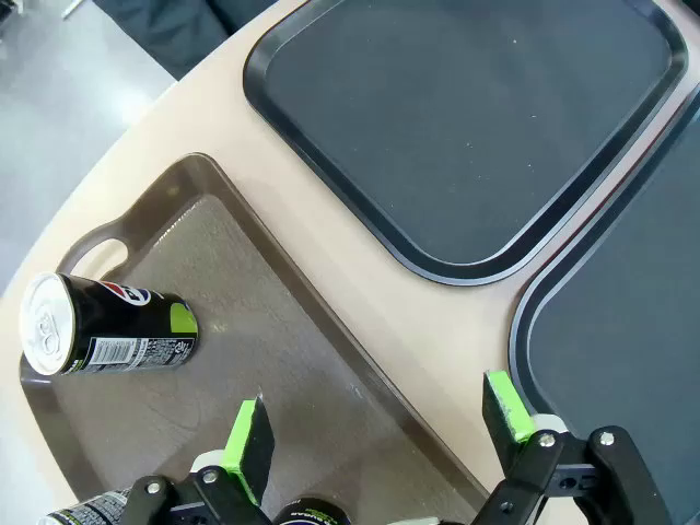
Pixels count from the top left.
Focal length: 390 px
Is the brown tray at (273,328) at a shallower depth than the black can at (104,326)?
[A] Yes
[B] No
[B] No
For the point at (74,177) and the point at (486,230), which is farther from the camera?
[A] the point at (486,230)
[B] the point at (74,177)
[B] the point at (74,177)
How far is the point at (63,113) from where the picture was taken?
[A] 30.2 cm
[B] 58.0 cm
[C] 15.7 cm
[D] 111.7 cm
[D] 111.7 cm
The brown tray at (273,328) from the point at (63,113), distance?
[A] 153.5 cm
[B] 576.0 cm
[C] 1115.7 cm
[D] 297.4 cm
[A] 153.5 cm
